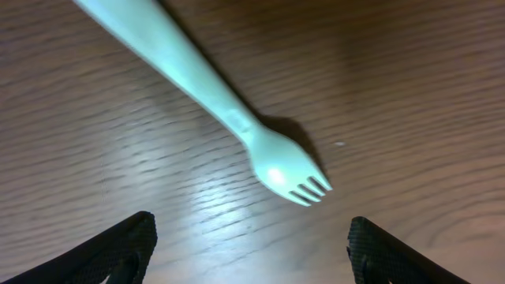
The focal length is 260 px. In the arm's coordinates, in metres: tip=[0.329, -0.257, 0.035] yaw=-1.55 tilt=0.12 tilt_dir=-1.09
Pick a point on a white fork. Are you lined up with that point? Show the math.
White fork: at (136, 20)
Spot straight below the gripper: (241, 173)
Offset right in the image ≈ -0.041 m
Offset up in the image ≈ 0.074 m
Image right, in the arm's axes = (cos(yaw), sin(yaw)) = (cos(-1.55), sin(-1.55)) = (0.021, -1.000)
Image up, in the arm's axes = (-sin(yaw), cos(yaw)) = (1.000, 0.021)
Move = offset right · image right + offset up · image up = -0.041 · (0.021, -1.000) + 0.074 · (1.000, 0.021) = (0.073, 0.043) m
Target = tip + move = (0.329, -0.257) + (0.073, 0.043) = (0.402, -0.214) m
Distance to move = √(0.073² + 0.043²) = 0.085 m
Lined up (within 0.02 m)? 0.085 ≥ 0.02, so no
